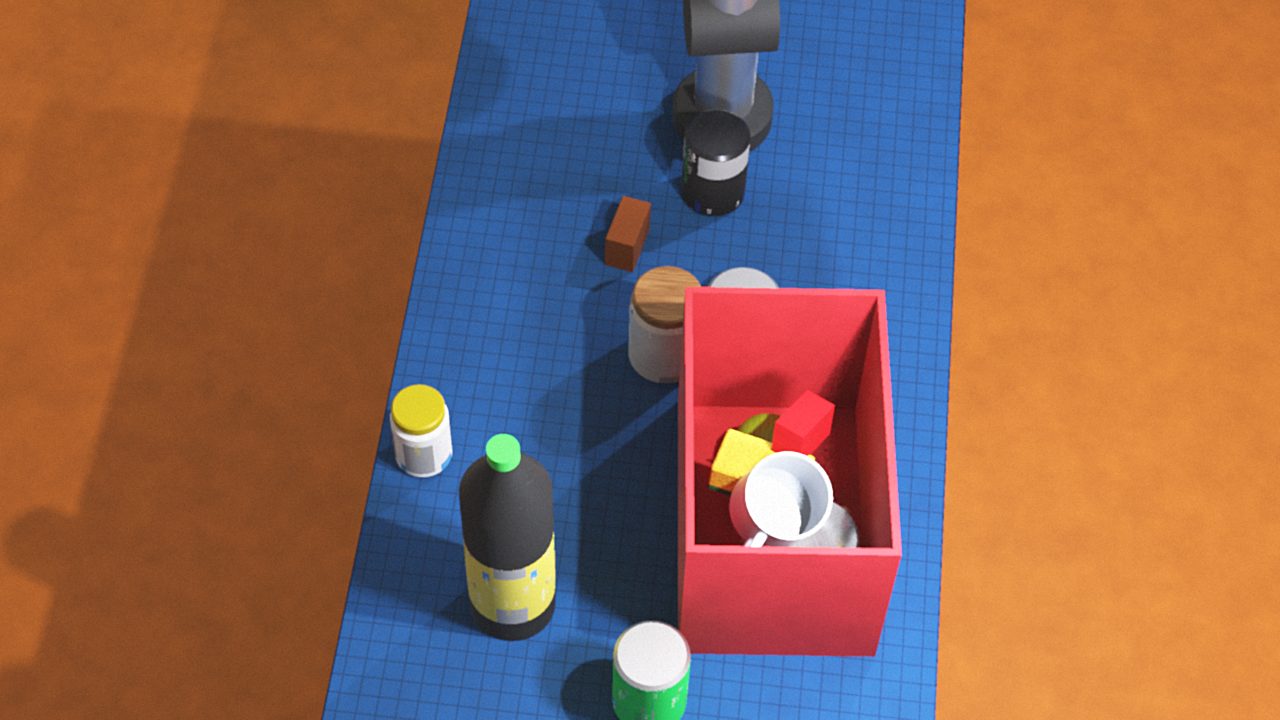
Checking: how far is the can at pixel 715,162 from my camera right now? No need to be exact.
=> 2.4 meters
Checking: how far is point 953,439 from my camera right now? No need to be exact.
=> 3.3 meters
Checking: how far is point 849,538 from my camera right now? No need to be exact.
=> 2.2 meters
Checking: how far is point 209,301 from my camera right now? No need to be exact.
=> 3.4 meters
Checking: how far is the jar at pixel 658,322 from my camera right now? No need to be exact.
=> 2.3 meters
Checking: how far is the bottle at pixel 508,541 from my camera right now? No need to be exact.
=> 2.0 meters
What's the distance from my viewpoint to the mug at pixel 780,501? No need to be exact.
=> 2.2 meters
